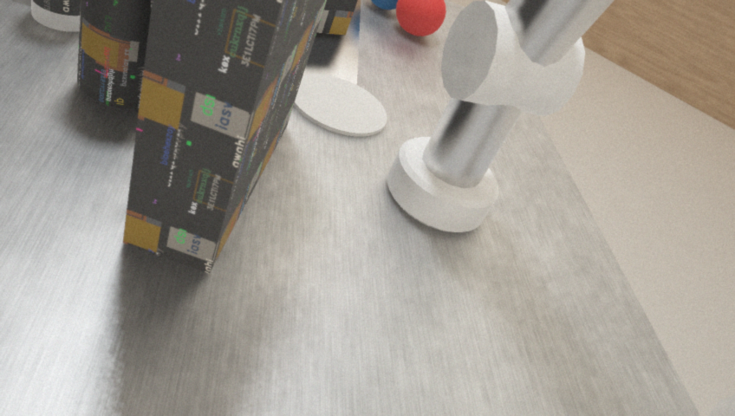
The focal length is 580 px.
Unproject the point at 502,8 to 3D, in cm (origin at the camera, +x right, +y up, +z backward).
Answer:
(9.1, 13.6, -39.3)

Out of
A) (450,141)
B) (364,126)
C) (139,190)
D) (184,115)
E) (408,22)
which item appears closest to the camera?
(184,115)

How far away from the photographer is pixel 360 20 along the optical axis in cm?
75.0

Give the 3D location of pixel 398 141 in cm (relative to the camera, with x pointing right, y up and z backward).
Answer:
(2.9, 6.3, -55.4)

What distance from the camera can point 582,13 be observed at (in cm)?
35.7

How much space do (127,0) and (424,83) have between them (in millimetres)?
365

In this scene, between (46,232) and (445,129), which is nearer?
(46,232)

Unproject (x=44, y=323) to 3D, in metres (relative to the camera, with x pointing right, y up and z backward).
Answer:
(-0.165, -0.059, -0.295)

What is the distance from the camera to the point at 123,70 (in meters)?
0.418

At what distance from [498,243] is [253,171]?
22.0cm

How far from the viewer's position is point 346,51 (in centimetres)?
66.2

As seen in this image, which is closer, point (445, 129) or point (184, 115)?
point (184, 115)

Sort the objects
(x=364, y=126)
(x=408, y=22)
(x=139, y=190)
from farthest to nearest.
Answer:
(x=408, y=22) > (x=364, y=126) > (x=139, y=190)

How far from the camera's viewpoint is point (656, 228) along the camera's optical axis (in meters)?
2.210

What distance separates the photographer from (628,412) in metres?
0.392

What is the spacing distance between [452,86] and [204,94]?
0.661ft

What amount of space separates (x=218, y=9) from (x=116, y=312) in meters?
0.171

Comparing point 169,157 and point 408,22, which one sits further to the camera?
point 408,22

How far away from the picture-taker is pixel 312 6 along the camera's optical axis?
1.188 ft

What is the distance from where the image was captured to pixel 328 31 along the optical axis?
678 mm

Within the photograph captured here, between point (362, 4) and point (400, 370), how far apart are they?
22.94 inches

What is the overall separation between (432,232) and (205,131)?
0.227 meters

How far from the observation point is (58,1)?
47.8 cm
